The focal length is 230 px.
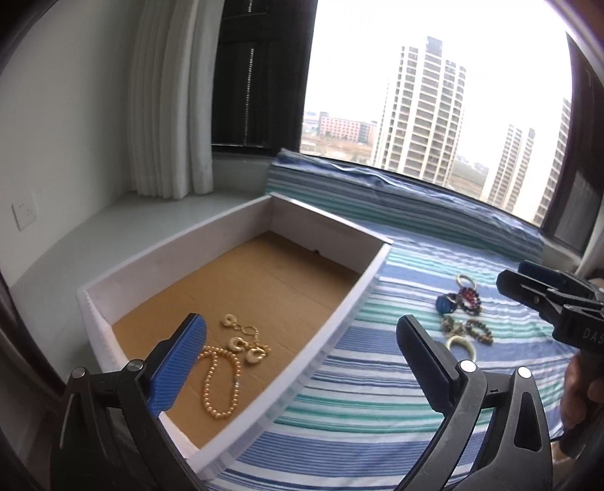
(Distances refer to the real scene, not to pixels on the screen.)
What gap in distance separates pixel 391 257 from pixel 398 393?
362 mm

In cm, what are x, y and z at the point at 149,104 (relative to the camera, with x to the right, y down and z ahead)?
(-50.1, -48.5, 54.4)

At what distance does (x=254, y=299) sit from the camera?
0.406 m

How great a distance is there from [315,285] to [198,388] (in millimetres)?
287

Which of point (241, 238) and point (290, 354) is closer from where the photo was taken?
point (290, 354)

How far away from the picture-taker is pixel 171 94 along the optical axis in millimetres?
526

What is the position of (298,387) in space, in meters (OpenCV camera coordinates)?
(-0.002, 0.168, 0.249)

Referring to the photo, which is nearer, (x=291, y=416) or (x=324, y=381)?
(x=291, y=416)

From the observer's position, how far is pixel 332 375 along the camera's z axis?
0.993 ft

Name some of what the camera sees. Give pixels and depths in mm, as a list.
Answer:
- box (332,317): 271 mm

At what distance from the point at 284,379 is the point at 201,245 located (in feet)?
1.057

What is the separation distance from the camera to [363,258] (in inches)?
18.70

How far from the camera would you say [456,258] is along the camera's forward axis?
59.8 centimetres

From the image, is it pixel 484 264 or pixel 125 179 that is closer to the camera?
pixel 484 264

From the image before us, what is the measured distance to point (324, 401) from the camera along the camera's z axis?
0.876ft

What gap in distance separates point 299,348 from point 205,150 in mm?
688

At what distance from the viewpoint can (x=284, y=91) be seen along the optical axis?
70.3cm

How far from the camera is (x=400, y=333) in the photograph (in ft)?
0.342
